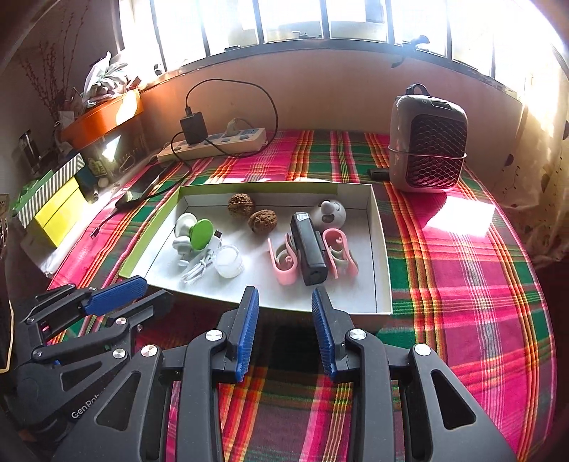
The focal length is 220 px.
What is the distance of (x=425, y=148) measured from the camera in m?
0.202

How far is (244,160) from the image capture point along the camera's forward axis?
0.370 metres

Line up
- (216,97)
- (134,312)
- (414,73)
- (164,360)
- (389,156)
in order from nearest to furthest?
(164,360) < (134,312) < (389,156) < (414,73) < (216,97)

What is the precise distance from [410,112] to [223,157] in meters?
0.337

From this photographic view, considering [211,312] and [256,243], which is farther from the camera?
[256,243]

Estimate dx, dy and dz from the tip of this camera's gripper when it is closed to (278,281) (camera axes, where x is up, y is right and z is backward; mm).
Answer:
(-2, -5, -60)

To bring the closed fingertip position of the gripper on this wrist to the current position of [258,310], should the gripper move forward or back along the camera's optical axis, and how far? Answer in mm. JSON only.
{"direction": "back", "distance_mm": 22}

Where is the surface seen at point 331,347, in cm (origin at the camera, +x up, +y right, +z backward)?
(-4.0, 1.8, -7.3)

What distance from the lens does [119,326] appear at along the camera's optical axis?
0.089 m

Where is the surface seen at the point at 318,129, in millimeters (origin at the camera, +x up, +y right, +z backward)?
(250, 81, -454)

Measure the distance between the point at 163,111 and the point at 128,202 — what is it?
33.2 centimetres

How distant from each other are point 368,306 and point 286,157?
0.286 m

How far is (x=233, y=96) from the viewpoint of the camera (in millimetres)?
429

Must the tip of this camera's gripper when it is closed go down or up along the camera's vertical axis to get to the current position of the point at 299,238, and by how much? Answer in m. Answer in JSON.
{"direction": "up", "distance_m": 0.036}

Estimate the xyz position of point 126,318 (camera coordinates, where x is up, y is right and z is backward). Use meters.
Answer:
(-0.047, -0.091, -0.097)

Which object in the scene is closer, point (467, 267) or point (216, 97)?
point (467, 267)

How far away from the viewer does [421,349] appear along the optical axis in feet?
0.207

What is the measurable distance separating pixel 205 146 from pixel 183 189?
0.185 meters

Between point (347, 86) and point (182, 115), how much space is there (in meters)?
0.420

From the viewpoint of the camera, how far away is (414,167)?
22.3 centimetres

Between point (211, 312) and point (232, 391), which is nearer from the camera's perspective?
point (232, 391)

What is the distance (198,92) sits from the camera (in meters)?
0.429

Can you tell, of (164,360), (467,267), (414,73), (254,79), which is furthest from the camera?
(254,79)

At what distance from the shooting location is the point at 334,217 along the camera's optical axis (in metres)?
0.208

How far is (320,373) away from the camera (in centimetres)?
13.3

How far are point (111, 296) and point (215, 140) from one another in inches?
15.06

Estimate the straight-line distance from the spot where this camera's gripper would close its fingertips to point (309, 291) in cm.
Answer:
5.6
